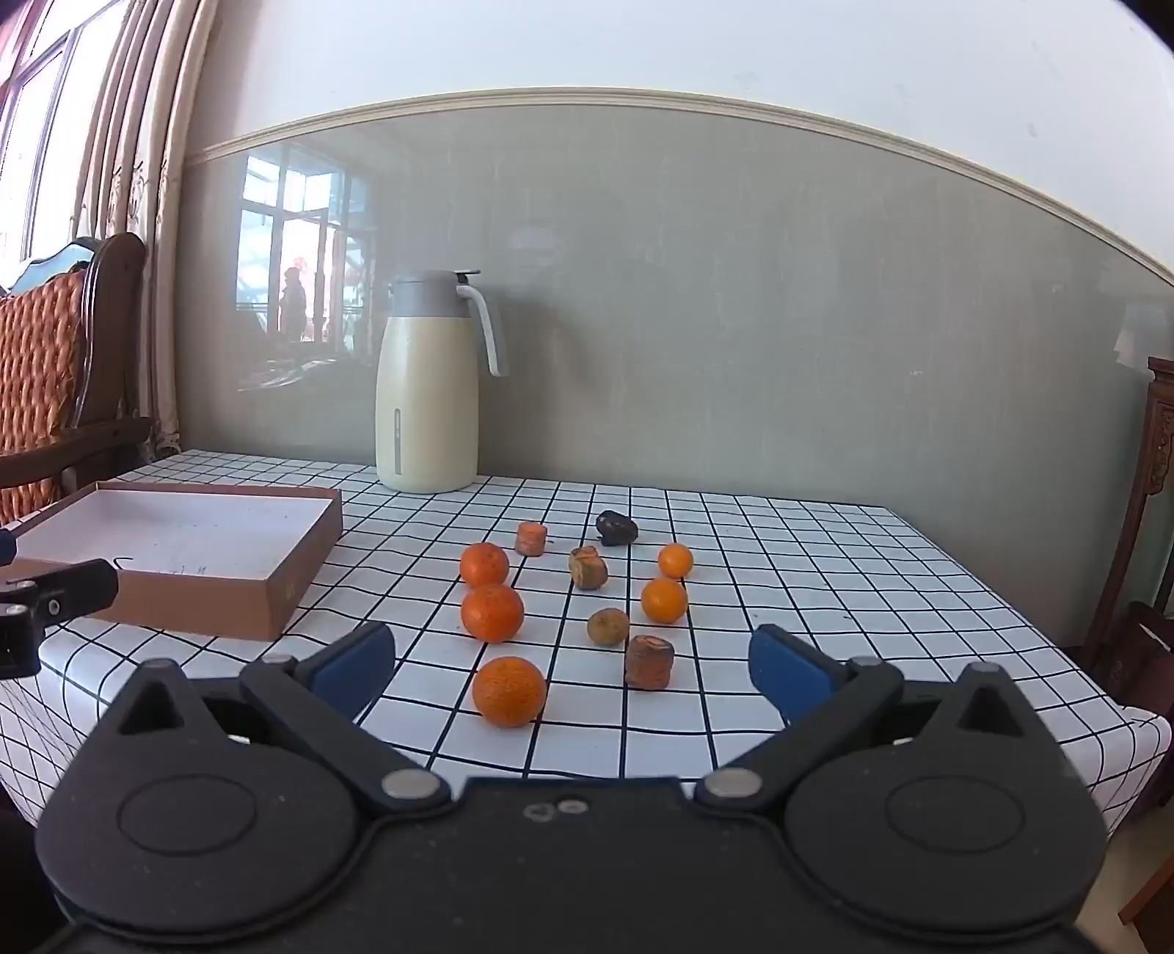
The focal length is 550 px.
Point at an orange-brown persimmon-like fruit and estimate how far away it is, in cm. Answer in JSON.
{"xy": [491, 610], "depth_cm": 35.1}
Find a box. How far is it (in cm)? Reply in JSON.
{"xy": [213, 561], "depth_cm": 41.9}
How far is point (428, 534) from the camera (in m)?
0.543
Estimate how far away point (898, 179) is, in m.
0.614
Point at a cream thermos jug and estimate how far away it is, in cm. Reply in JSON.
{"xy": [425, 385], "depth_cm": 62.7}
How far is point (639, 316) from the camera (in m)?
0.718
